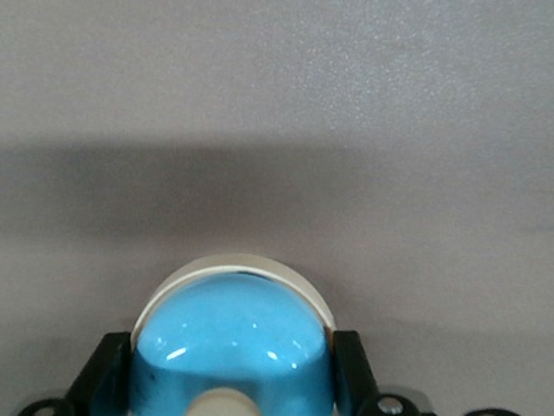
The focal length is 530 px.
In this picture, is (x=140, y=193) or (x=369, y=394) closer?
(x=369, y=394)

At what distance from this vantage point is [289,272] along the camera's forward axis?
0.524ft

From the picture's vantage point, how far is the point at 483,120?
157 mm

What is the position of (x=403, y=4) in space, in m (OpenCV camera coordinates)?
(0.037, -0.059, 0.152)

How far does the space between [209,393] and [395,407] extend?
0.142ft

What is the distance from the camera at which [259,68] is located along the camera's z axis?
0.509ft

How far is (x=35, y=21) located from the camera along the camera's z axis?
153mm

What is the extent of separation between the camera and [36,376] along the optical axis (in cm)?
17.2

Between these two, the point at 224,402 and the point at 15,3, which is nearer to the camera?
the point at 224,402

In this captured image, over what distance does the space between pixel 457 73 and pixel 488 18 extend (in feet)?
0.06

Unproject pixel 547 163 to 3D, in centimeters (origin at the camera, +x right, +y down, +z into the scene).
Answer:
(8.1, -1.4, 15.9)

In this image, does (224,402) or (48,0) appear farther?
(48,0)

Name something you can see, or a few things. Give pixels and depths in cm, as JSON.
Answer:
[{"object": "bell", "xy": [233, 379], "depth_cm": 13.3}]

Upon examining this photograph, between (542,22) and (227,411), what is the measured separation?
0.450 feet

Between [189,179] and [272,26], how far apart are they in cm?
5.2

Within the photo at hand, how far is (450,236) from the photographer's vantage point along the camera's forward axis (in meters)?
0.16

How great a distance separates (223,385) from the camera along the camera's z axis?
0.13 m

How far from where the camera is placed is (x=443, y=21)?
15.3 centimetres
